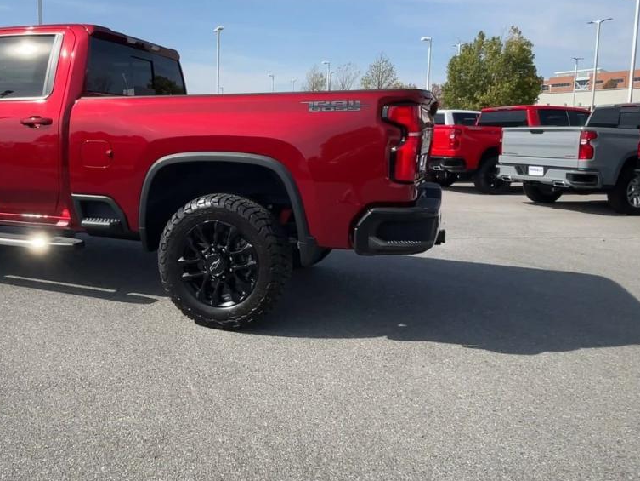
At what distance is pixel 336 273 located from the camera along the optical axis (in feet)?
19.6

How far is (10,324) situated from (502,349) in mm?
3043

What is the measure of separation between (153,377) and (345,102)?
1.89 m

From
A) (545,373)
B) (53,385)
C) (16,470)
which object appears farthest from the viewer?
(545,373)

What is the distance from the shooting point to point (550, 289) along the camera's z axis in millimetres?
5720

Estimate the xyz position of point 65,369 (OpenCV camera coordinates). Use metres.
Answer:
(-1.36, 0.69, 3.41)

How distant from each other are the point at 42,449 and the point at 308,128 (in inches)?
88.9

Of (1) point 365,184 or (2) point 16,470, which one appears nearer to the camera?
(2) point 16,470

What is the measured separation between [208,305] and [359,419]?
1.45 metres

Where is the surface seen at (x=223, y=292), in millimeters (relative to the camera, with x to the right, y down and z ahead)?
(-638, 335, 4276)

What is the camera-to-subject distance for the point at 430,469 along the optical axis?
2762 millimetres

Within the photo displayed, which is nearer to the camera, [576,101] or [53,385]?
[53,385]

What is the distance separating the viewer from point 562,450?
9.90 feet

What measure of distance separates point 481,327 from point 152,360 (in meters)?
2.21

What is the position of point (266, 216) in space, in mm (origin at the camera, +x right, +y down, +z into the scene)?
(-339, -148, 4061)

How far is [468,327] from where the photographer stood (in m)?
4.62

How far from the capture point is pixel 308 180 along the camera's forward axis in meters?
3.98

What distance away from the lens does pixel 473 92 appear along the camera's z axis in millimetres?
44509

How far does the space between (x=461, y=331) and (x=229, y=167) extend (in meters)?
1.83

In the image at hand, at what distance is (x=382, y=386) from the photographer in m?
3.54

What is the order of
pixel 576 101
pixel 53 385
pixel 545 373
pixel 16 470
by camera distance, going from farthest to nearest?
pixel 576 101, pixel 545 373, pixel 53 385, pixel 16 470

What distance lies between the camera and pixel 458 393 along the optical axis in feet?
11.5

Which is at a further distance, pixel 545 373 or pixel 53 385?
pixel 545 373
